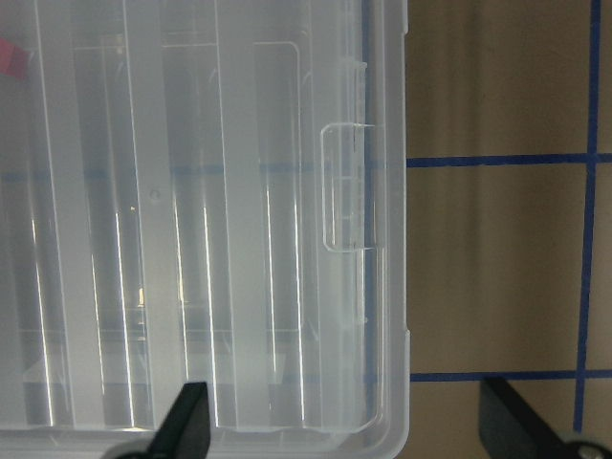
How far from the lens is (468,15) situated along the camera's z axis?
1.487ft

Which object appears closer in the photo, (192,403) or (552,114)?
(192,403)

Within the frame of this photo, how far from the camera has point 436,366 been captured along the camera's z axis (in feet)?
1.649

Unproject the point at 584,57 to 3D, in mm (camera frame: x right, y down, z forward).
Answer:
(285, -177, 455)

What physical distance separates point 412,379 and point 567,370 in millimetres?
173

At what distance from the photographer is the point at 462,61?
45.9 cm

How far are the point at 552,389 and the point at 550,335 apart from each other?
0.065 m

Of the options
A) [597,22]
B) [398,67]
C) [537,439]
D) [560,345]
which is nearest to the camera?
[537,439]

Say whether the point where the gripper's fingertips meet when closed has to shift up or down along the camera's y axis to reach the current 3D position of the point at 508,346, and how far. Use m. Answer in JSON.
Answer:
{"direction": "down", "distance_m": 0.073}

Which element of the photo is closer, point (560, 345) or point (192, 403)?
point (192, 403)

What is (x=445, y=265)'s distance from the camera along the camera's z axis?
487 mm

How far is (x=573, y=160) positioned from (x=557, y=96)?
0.069 m

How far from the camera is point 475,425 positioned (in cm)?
51.0

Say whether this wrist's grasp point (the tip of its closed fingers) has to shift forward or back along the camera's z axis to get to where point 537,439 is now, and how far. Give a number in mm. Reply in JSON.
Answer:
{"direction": "back", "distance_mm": 50}

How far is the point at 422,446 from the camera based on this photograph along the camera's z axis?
20.32 inches

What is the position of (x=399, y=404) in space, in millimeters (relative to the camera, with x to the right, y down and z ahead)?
(61, 117, 297)

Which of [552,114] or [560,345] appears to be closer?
[552,114]

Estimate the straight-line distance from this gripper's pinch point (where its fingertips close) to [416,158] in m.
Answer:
0.356

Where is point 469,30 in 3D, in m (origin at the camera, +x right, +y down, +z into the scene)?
(0.166, -0.204, 0.455)

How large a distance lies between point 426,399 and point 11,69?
0.504 meters

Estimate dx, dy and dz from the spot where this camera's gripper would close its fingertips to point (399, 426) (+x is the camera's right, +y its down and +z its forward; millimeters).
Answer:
(49, 74, 138)

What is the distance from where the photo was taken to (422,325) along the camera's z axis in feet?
1.631

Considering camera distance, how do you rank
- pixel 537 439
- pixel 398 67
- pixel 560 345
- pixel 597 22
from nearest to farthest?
1. pixel 537 439
2. pixel 398 67
3. pixel 597 22
4. pixel 560 345

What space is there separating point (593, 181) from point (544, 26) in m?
0.169

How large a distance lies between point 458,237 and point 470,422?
0.216 meters

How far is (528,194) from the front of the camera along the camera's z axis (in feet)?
1.558

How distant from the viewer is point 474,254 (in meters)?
0.485
